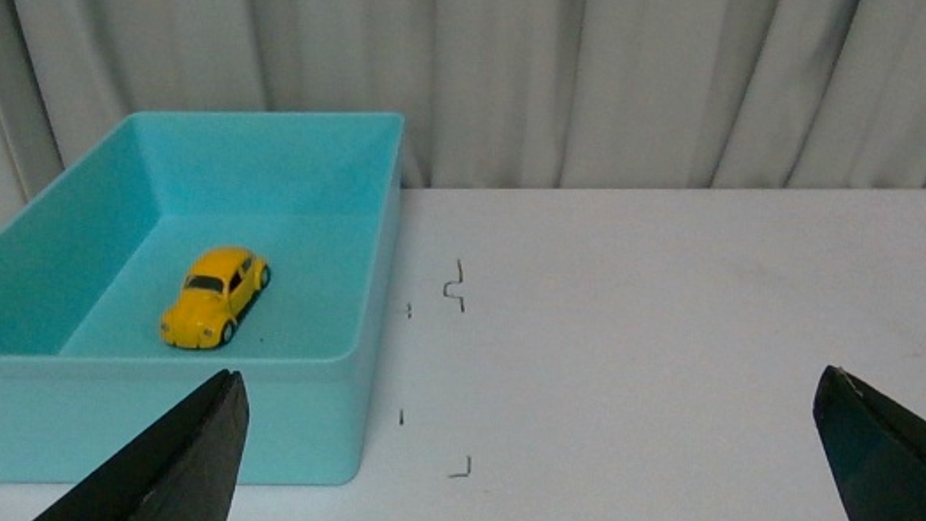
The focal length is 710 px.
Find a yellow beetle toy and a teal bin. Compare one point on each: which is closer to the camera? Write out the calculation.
Yellow beetle toy: pixel (214, 299), depth: about 47.5 cm
Teal bin: pixel (315, 403), depth: about 34.3 cm
Comparison: 34.3 < 47.5
Answer: teal bin
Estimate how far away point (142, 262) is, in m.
0.575
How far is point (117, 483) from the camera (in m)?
0.075
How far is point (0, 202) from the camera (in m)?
0.604
